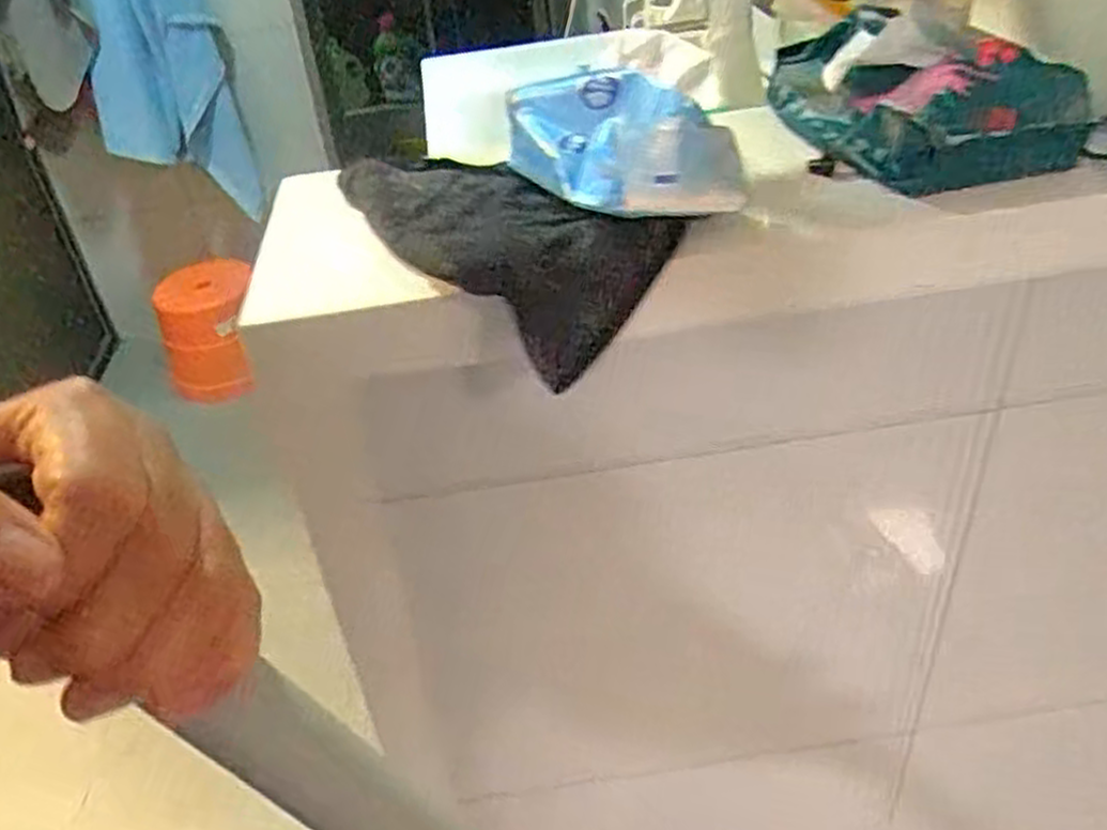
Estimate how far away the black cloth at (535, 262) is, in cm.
55.7
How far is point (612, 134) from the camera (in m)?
0.51
